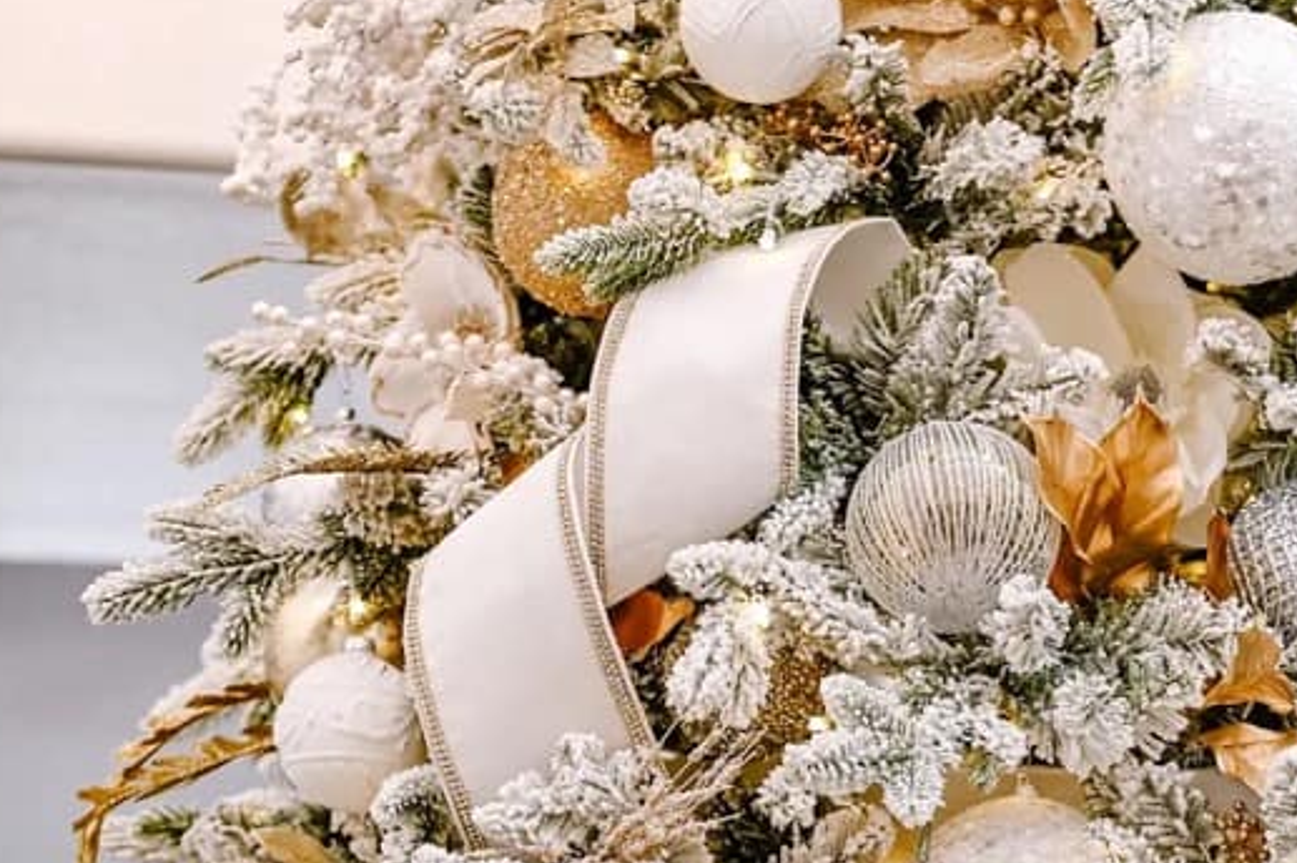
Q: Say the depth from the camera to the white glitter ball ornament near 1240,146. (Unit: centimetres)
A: 194.8 centimetres
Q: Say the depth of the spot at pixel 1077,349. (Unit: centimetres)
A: 202.0 centimetres
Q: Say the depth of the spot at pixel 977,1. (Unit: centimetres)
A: 204.9 centimetres
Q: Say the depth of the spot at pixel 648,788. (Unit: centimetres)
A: 195.8 centimetres
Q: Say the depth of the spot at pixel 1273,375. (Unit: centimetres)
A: 203.6 centimetres
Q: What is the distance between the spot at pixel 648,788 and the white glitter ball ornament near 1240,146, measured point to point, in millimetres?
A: 356 millimetres
